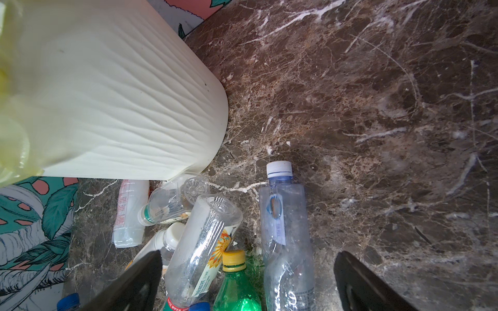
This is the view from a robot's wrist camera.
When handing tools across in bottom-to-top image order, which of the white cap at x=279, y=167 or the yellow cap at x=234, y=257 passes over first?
the yellow cap
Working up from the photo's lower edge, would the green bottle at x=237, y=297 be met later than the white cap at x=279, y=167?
no
